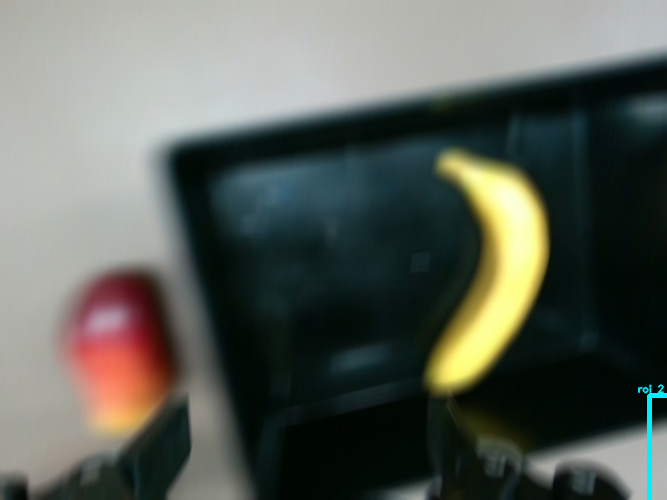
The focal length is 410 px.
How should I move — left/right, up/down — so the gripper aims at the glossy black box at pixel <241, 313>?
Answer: Adjust 2.6 inches left and 0.0 inches up.
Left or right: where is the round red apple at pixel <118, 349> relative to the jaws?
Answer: Left, no doubt.
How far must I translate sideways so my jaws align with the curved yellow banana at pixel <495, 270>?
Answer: Around 5.2 inches right.
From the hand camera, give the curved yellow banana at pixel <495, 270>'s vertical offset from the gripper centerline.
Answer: Moving 1.4 inches up aligns it.
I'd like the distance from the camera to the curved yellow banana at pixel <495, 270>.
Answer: That's 12.1 inches.
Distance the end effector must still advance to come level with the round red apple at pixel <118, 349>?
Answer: 4.0 inches from the fingertips.
